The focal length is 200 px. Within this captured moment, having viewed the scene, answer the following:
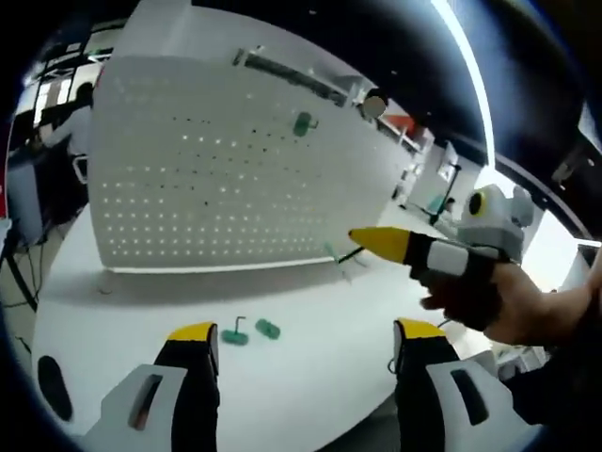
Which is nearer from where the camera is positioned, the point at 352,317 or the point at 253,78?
the point at 253,78

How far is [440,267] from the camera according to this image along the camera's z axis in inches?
4.67

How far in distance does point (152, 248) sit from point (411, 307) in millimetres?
653

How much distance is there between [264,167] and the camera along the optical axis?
1.046 feet

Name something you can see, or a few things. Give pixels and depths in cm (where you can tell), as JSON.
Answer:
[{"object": "white perforated mounting plate", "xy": [216, 187], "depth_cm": 29.5}, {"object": "thin dark wire", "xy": [351, 254]}, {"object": "white table", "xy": [309, 301], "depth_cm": 40.9}, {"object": "metal rail", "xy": [292, 75], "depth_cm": 201.7}]

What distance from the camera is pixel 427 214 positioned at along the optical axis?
77.16 inches

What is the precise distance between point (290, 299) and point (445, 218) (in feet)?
11.843

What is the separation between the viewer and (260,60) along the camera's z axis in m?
1.612

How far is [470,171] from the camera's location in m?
3.810

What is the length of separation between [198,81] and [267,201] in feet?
0.796

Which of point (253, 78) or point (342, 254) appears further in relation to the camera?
point (342, 254)

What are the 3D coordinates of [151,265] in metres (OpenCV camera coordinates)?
(-0.290, 0.066, 0.297)

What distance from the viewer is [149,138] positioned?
0.194 metres

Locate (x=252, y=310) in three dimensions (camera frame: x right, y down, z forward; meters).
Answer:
(-0.094, 0.146, 0.339)

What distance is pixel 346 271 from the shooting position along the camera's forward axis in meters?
0.557

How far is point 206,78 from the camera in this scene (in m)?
0.189

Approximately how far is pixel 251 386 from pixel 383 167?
1.778 feet

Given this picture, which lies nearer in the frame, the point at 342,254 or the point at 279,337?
the point at 279,337
